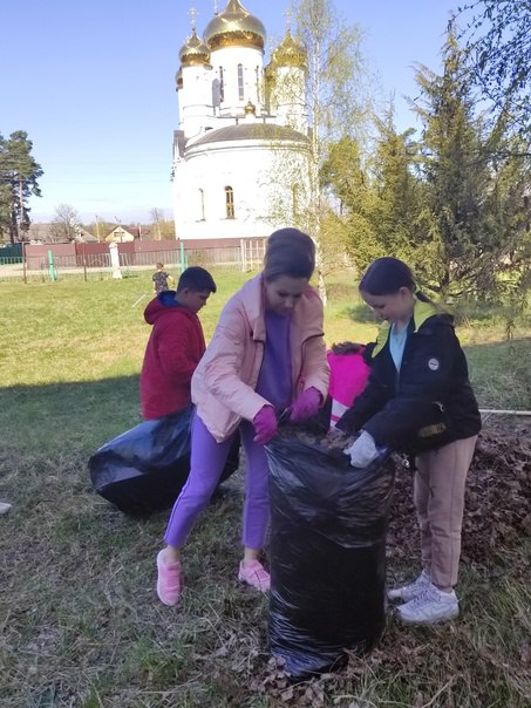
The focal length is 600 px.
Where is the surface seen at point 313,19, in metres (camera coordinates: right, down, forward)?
(0.98, -6.85, 12.19)

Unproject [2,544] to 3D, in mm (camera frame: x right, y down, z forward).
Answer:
(-1326, 962, 3010)

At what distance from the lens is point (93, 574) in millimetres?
2688

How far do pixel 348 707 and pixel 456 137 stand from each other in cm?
905

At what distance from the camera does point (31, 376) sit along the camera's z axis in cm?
774

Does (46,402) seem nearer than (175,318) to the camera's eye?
No

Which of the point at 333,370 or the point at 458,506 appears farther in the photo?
the point at 333,370

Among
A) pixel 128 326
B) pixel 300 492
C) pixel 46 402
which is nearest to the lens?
pixel 300 492

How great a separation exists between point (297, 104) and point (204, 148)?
83.3ft

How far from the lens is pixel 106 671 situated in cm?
207

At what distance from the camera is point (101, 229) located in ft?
244

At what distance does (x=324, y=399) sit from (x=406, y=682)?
0.97 metres

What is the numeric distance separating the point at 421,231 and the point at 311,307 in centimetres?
874

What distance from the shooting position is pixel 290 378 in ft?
7.55

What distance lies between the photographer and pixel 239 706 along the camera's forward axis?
6.11 ft

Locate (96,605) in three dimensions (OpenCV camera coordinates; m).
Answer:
(-0.69, 1.03, 2.44)

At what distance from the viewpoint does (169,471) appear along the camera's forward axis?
2977mm

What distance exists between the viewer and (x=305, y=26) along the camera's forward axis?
12.2 m

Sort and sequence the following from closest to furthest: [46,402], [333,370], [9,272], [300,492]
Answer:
1. [300,492]
2. [333,370]
3. [46,402]
4. [9,272]

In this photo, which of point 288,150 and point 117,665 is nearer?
point 117,665

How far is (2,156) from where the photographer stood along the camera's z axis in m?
54.8

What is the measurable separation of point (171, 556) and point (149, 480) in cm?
62

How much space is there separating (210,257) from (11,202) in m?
31.6
